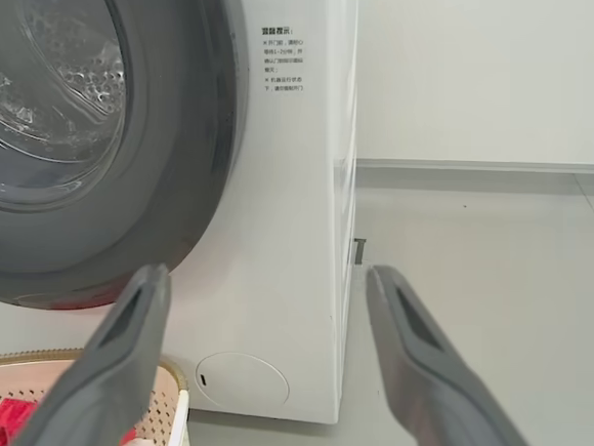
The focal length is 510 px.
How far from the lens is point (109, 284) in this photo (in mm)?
444

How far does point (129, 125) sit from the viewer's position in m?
0.38

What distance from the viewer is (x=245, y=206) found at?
43.0 centimetres

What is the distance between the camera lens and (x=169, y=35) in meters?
0.32

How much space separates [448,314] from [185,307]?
441 mm

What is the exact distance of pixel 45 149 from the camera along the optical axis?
46.9 centimetres

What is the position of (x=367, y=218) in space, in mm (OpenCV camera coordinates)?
(138, -7, 1023)

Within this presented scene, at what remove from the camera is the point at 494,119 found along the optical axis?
996 mm

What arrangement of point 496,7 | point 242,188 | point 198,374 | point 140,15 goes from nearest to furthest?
point 140,15 < point 242,188 < point 198,374 < point 496,7

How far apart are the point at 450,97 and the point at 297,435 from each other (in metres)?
0.68

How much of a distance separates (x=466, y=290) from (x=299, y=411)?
0.38 metres

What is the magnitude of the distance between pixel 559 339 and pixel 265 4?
2.070 ft

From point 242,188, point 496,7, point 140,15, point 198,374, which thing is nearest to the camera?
point 140,15

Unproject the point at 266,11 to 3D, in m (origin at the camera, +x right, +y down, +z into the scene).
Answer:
(-0.021, -0.143, 0.343)

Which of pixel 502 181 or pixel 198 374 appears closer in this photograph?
pixel 198 374

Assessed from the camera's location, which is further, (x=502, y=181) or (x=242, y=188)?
(x=502, y=181)

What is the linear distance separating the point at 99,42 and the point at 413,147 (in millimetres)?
763

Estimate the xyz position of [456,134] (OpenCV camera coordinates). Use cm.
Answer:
(31.0, -17.2, 102.5)

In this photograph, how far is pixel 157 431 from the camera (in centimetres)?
55.0

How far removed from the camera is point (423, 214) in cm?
102.8

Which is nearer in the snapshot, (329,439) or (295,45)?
(295,45)

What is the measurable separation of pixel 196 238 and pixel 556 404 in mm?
510

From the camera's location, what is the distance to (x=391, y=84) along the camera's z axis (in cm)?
98.6
